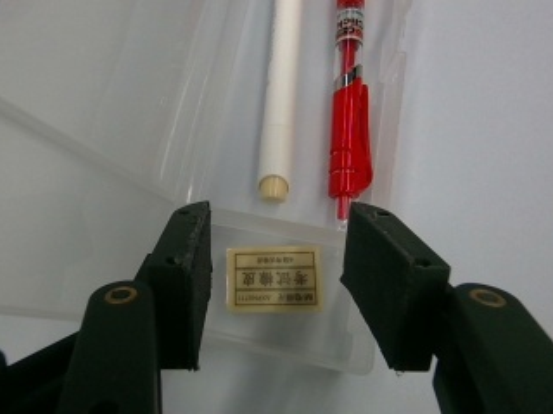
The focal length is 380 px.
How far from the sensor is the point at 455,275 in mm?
144

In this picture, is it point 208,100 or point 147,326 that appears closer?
point 147,326

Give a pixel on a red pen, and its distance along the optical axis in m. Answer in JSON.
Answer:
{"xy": [349, 130], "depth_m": 0.146}

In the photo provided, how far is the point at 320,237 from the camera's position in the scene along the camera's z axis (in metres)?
0.15

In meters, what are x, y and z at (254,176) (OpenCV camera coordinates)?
(-0.009, -0.012, 0.153)

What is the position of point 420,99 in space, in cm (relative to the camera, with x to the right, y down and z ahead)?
(6.1, -4.6, 16.4)

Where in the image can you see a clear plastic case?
(139, 173)

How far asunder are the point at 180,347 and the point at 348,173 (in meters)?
0.09

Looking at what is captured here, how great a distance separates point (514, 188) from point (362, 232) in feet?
0.32

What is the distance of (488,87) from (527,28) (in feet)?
0.12

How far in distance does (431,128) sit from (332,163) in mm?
48

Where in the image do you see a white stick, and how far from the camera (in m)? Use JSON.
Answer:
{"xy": [280, 95], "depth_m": 0.148}

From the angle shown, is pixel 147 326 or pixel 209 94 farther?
pixel 209 94

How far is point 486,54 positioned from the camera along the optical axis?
0.17 meters

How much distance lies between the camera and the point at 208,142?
157 millimetres

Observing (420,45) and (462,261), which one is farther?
(420,45)

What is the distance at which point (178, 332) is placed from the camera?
0.243 ft

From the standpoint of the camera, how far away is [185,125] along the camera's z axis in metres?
0.16

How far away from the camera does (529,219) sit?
0.15m

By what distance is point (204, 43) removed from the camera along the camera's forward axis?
170mm
